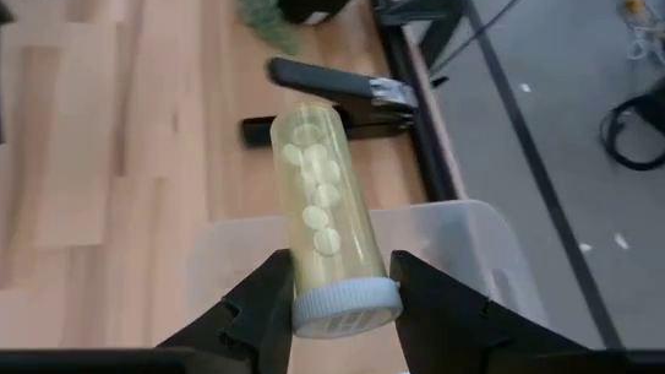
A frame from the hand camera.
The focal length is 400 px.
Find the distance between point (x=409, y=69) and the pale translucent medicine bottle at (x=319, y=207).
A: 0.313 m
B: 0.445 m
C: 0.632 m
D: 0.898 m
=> A
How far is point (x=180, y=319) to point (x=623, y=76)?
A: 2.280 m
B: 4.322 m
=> A
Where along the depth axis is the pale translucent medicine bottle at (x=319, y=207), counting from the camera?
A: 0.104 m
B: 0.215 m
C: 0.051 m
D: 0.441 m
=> A
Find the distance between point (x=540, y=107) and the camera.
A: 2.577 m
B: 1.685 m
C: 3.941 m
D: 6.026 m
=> B
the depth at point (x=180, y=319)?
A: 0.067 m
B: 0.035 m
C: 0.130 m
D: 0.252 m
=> D
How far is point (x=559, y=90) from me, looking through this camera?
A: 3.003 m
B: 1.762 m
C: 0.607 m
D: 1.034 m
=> B
